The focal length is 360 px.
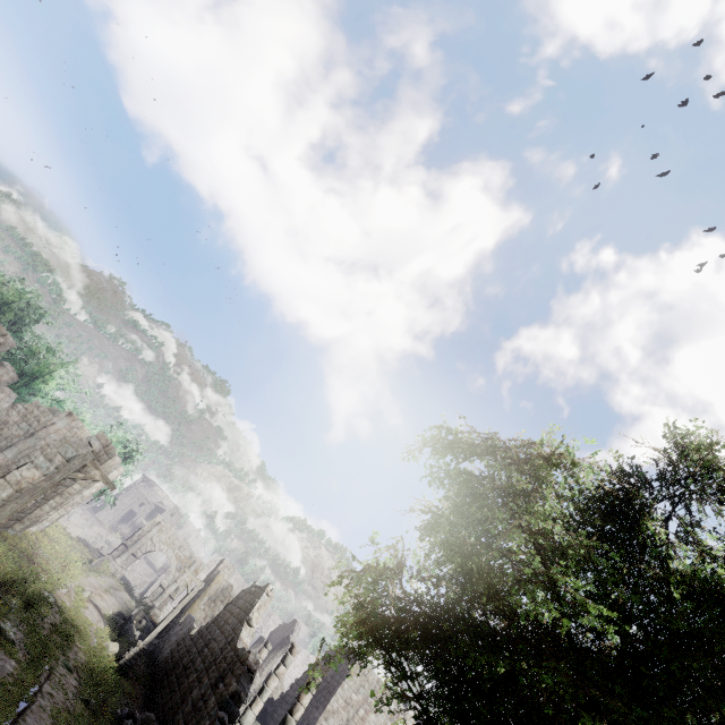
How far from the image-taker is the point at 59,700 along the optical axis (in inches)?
442

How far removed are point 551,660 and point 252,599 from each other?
18981mm

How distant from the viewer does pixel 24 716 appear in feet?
30.9

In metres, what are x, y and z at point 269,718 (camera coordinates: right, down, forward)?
(-6.91, 26.34, 26.80)

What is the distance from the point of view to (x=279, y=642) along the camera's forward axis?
3528cm

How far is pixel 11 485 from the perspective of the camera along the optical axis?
14875mm

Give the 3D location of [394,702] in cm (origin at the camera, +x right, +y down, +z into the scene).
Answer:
(227, 2390, 2545)

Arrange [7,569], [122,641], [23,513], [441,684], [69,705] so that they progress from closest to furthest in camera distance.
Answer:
[441,684]
[69,705]
[7,569]
[23,513]
[122,641]

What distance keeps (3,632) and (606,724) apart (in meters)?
16.3

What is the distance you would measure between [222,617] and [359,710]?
12.2m

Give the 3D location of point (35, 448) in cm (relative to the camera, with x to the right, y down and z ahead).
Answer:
(-2255, 590, 2502)

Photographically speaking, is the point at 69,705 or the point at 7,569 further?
the point at 7,569

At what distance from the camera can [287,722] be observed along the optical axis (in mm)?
14492

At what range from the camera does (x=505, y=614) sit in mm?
5309

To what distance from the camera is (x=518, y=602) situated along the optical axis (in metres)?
4.96

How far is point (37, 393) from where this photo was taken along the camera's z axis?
30328 millimetres

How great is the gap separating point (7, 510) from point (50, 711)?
19.4 feet

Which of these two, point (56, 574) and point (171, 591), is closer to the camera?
point (56, 574)

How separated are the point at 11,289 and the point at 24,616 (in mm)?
35046

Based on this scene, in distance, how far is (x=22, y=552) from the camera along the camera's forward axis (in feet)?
61.9

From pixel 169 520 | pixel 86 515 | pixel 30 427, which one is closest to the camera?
pixel 30 427

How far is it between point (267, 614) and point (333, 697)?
50113 mm

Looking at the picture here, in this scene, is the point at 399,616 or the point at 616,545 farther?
the point at 616,545
